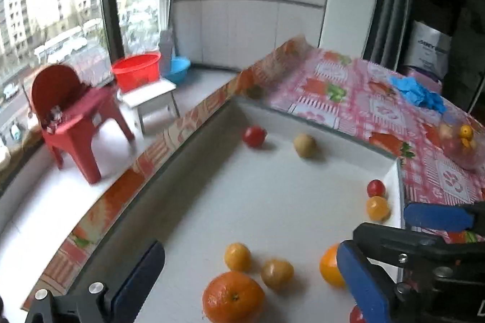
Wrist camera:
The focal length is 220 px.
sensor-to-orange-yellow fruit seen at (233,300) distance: 0.112 m
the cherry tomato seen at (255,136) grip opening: 0.024 m
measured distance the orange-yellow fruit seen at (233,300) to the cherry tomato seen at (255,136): 0.168 m
